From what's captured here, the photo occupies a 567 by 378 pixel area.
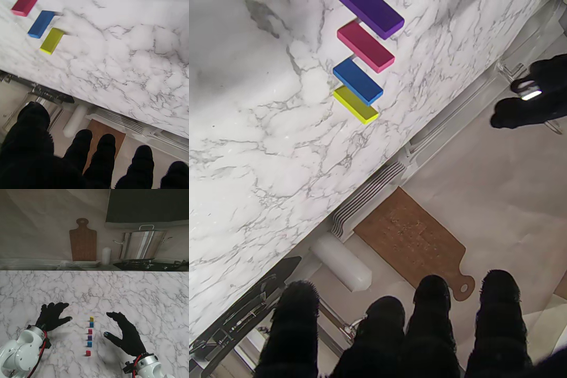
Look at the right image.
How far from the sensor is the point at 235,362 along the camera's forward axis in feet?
2.066

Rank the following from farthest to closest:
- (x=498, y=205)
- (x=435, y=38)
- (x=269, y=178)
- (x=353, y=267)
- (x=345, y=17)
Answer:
(x=498, y=205), (x=353, y=267), (x=435, y=38), (x=269, y=178), (x=345, y=17)

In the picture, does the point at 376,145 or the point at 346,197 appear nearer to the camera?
the point at 376,145

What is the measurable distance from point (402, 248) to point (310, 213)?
10.05 inches

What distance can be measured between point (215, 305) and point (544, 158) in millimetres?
870

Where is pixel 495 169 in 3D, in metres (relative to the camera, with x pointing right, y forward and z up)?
(0.336, 0.782, 0.056)

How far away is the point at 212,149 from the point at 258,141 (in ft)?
0.134

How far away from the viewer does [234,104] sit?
8.12 inches

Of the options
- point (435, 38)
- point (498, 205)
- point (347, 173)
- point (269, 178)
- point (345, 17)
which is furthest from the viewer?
point (498, 205)

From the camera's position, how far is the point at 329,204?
2.012 ft

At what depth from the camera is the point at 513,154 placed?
804 millimetres

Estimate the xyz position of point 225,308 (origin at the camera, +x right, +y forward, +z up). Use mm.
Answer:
(-276, 568, -219)

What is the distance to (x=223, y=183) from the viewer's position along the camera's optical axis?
0.267 metres

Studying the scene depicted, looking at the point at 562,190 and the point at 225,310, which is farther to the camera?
the point at 562,190

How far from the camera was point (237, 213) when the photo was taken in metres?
0.328

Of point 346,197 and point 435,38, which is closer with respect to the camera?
point 435,38

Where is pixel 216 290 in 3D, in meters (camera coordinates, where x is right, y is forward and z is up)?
(-0.233, 0.456, -0.149)

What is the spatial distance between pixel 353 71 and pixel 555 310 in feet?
2.384

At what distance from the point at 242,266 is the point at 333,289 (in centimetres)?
24.6

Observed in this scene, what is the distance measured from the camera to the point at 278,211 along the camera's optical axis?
419 millimetres

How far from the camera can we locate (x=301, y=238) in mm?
633

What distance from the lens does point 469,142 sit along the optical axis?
811mm

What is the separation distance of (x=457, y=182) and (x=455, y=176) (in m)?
0.018
